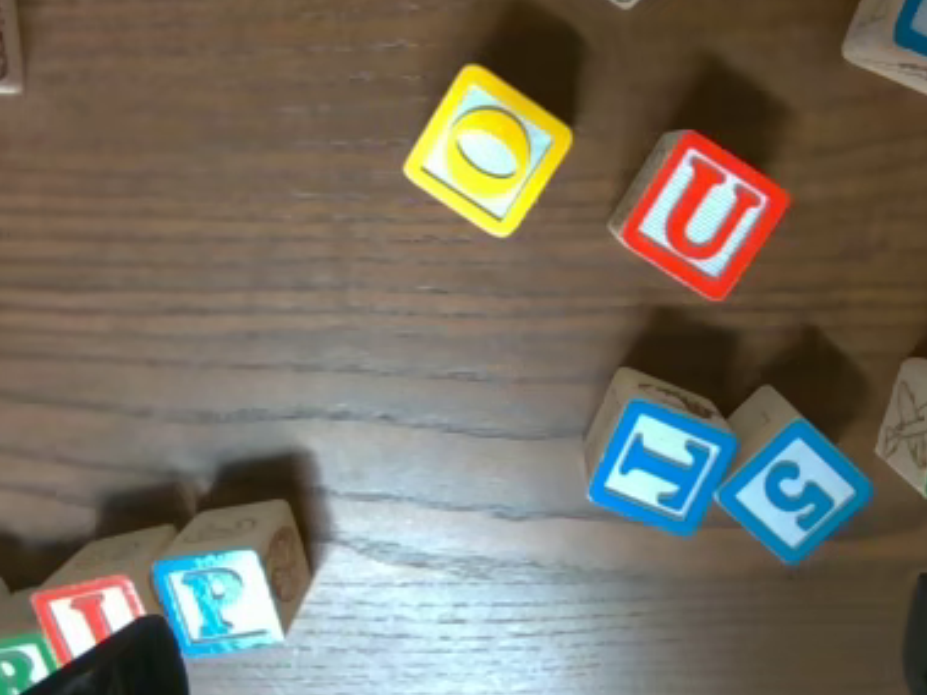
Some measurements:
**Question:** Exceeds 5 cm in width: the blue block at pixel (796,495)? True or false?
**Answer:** False

